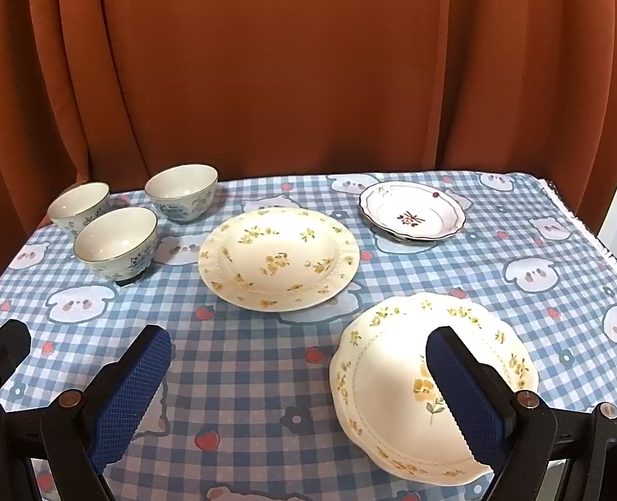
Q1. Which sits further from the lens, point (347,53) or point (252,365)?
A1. point (347,53)

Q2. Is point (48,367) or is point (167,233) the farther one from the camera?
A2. point (167,233)

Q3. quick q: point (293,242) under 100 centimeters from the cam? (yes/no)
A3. yes

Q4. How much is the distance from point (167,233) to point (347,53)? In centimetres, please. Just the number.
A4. 43.8

